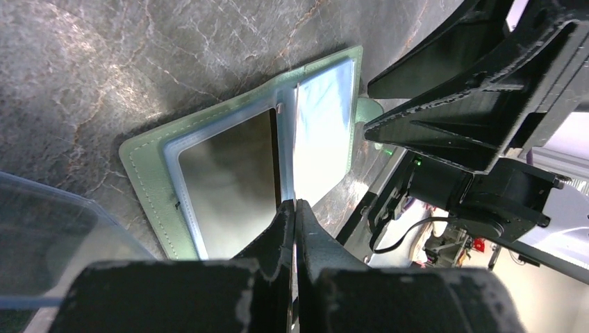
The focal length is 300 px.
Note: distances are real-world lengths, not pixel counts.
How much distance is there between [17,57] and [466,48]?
0.219 m

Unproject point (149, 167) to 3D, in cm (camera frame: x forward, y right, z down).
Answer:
(11.4, -5.7, 0.0)

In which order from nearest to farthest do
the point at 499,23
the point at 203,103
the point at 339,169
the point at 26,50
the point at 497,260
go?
the point at 26,50 → the point at 203,103 → the point at 499,23 → the point at 339,169 → the point at 497,260

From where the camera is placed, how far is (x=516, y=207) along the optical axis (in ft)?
1.004

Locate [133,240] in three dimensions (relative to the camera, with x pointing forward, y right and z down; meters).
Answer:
(0.124, -0.069, 0.030)

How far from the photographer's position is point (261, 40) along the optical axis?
0.455 ft

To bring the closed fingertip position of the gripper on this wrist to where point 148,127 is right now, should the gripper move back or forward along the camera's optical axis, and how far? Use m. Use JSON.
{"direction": "back", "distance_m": 0.037}

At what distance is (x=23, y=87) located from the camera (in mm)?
81

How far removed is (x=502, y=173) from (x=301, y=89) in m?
0.279

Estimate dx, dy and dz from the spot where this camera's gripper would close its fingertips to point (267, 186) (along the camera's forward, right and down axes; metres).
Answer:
(0.023, -0.016, -0.007)

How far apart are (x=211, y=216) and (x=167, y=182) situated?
33mm

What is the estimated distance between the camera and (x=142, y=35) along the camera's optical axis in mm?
99

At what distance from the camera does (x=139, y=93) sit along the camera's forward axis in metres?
0.105

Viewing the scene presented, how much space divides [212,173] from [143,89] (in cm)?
4.6

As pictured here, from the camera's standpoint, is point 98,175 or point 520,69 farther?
point 520,69

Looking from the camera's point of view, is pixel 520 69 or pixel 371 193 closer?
pixel 520 69

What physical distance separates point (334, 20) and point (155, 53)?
0.110 metres

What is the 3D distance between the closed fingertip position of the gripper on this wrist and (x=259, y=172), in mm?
28

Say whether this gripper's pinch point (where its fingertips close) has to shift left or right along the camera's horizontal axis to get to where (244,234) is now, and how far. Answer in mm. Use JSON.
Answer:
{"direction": "left", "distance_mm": 30}

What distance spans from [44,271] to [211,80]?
89 mm

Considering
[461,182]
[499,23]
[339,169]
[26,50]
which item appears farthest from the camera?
[461,182]

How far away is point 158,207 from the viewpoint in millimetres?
123

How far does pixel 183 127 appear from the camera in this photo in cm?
11.9

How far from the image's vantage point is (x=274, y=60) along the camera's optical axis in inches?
5.88

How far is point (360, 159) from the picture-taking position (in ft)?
0.921

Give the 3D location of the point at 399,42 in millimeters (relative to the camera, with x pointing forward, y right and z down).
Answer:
(254, 85, -107)
